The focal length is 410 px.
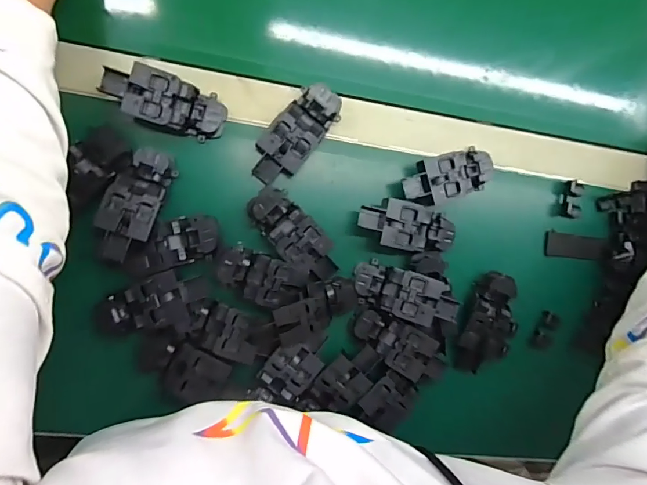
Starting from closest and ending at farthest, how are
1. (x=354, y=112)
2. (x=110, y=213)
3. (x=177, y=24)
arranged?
(x=110, y=213), (x=354, y=112), (x=177, y=24)

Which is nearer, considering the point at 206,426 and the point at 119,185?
the point at 206,426

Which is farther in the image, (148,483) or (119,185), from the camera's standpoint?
(119,185)

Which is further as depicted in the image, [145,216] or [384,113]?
[384,113]

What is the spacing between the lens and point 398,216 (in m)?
0.38

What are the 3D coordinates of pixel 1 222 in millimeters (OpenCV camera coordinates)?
(-183, -11, 229)

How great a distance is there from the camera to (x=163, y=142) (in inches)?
14.09

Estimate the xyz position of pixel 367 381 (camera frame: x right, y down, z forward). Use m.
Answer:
(0.041, 0.129, 0.378)

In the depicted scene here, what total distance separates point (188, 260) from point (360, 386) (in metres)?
0.19

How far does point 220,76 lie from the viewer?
0.37 m

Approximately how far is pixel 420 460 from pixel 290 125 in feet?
0.95

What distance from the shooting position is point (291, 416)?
29.0cm

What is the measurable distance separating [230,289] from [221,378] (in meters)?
0.08

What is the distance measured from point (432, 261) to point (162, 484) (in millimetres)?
281

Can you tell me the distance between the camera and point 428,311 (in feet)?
1.22

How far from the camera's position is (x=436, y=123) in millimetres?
401

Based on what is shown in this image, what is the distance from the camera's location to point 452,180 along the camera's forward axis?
0.38 m

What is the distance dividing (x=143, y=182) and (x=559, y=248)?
413 mm

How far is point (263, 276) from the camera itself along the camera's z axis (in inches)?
14.19

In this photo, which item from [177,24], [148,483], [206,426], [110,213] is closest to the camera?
[148,483]

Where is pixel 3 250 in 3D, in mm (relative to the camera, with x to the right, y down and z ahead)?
(-178, 5, 224)

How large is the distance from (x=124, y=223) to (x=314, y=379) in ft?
0.70

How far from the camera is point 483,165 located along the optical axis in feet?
1.30
